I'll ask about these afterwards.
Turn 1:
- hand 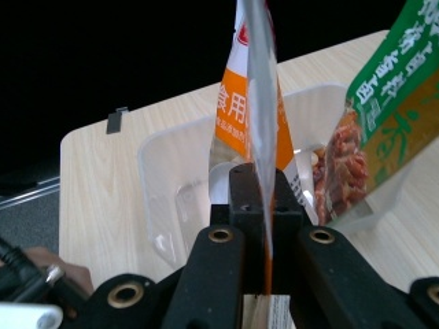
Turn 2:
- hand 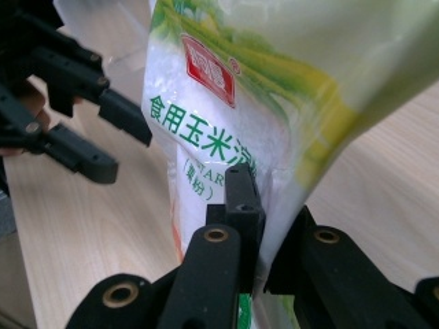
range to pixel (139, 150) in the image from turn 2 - 11.6 in
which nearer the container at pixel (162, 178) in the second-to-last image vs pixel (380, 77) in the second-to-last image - pixel (380, 77) in the second-to-last image
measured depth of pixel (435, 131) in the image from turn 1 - 6.7 in
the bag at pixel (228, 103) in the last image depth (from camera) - 4.2 in
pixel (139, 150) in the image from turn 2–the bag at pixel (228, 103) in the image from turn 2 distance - 8.0 in
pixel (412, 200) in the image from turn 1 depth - 12.8 in
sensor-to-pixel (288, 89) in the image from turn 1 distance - 18.2 in
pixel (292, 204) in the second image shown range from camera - 2.8 in
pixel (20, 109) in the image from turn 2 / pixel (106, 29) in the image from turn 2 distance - 10.1 in
